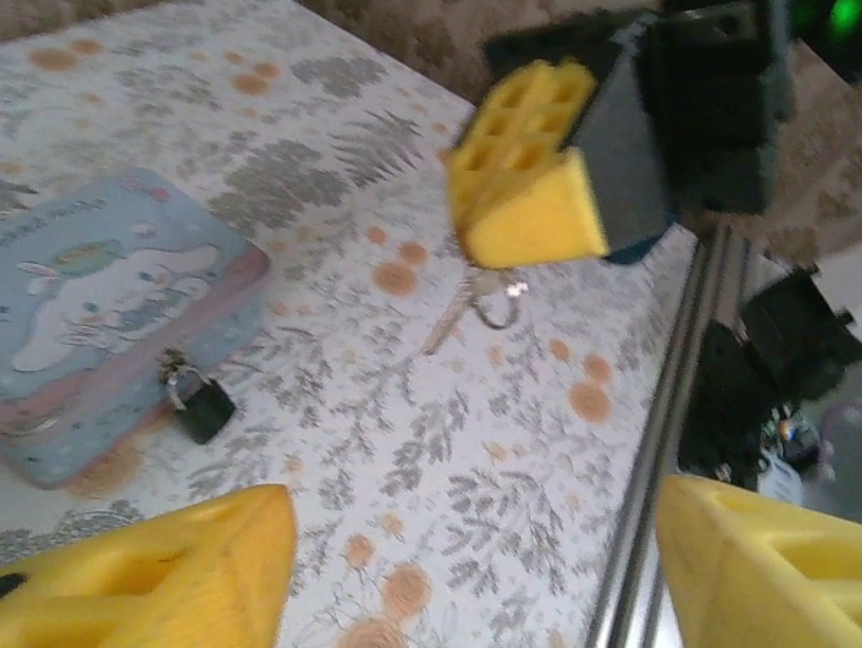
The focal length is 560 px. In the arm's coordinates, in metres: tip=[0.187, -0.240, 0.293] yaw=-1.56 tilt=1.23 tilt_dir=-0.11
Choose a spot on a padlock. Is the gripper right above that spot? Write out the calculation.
Padlock: pixel (208, 407)
Going straight down, the gripper lands: below the picture
Error right in the picture: about -0.094 m
Error up in the picture: about 0.156 m
Picture right, in the arm's axes = (cos(yaw), sin(yaw)) = (cos(-1.56), sin(-1.56)) = (0.011, -1.000)
Picture up, in the arm's axes = (-sin(yaw), cos(yaw)) = (1.000, 0.011)
Move = error right * picture right + error up * picture up = -0.094 * (0.011, -1.000) + 0.156 * (1.000, 0.011) = (0.155, 0.096) m
Target = tip + move = (0.187, -0.240) + (0.155, 0.096) = (0.342, -0.144) m
Length of the move = sqrt(0.155^2 + 0.096^2) = 0.182 m
Lined up (within 0.02 m)? 0.182 >= 0.02, so no
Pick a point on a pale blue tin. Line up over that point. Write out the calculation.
Pale blue tin: pixel (100, 302)
Going straight down, the gripper lands: below the picture
Error right in the picture: about -0.160 m
Error up in the picture: about 0.182 m
Picture right, in the arm's axes = (cos(yaw), sin(yaw)) = (cos(-1.56), sin(-1.56)) = (0.011, -1.000)
Picture up, in the arm's axes = (-sin(yaw), cos(yaw)) = (1.000, 0.011)
Move = error right * picture right + error up * picture up = -0.160 * (0.011, -1.000) + 0.182 * (1.000, 0.011) = (0.180, 0.162) m
Target = tip + move = (0.187, -0.240) + (0.180, 0.162) = (0.367, -0.078) m
Length of the move = sqrt(0.180^2 + 0.162^2) = 0.242 m
Lined up already (within 0.02 m)? 0.242 >= 0.02, so no
